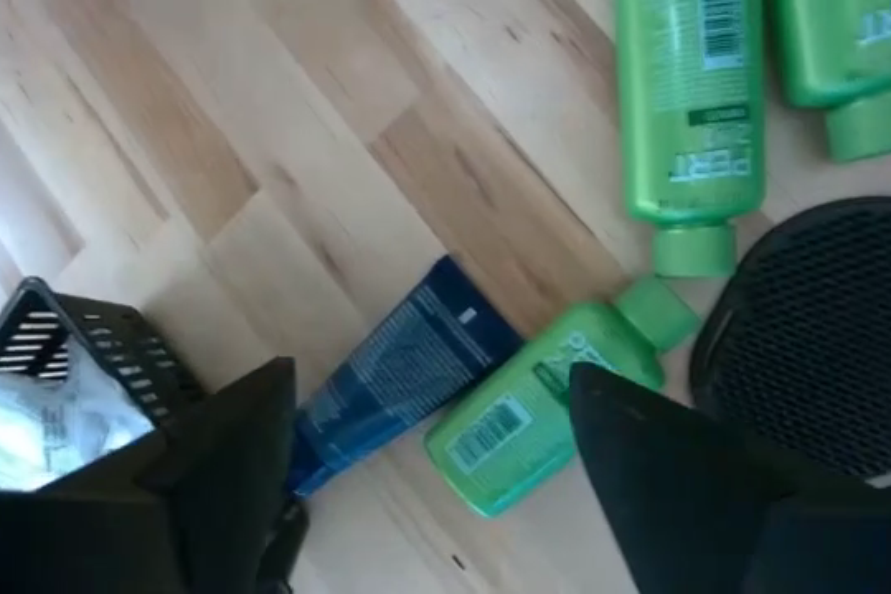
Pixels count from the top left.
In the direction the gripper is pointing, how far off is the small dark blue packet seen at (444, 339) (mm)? 88 mm ahead.
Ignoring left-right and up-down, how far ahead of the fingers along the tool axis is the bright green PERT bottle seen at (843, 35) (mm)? Approx. 62 mm.
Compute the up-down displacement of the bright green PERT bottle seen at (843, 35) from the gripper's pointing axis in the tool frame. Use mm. Around 74 mm up, I think.
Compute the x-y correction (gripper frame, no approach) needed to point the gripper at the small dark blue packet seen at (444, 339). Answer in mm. It's 11 mm right and 27 mm down in the gripper's frame.
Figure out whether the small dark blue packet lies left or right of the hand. Hmm, right.
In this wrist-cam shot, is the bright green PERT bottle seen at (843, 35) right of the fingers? yes
